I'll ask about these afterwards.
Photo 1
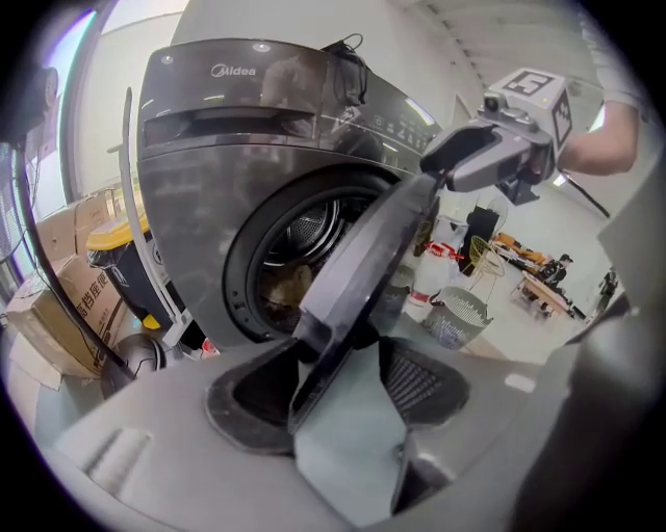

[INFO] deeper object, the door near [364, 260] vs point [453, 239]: point [453, 239]
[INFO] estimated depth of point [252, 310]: 26 centimetres
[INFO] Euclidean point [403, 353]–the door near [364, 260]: 6 centimetres
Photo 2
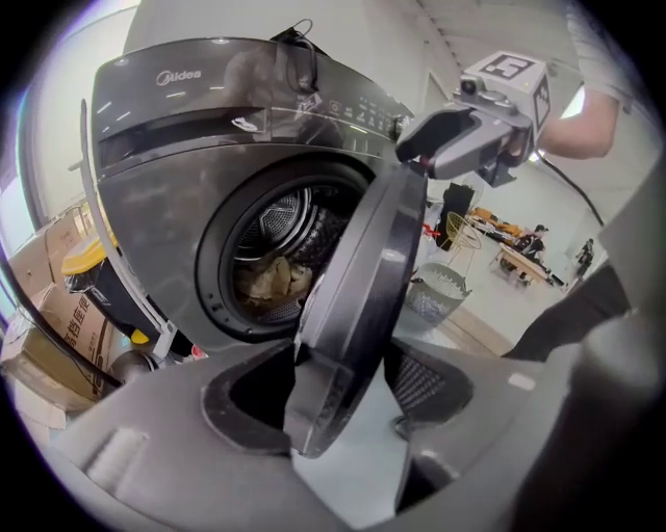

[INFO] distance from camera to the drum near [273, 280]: 56 centimetres
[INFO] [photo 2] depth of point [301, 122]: 15 centimetres
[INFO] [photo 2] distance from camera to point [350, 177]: 25 centimetres
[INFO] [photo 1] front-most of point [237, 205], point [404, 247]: point [404, 247]
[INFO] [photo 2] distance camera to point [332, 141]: 19 centimetres
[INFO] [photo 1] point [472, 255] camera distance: 168 centimetres
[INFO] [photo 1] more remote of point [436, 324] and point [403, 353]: point [436, 324]
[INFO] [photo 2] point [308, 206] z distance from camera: 73 centimetres
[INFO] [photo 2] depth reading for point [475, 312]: 108 centimetres
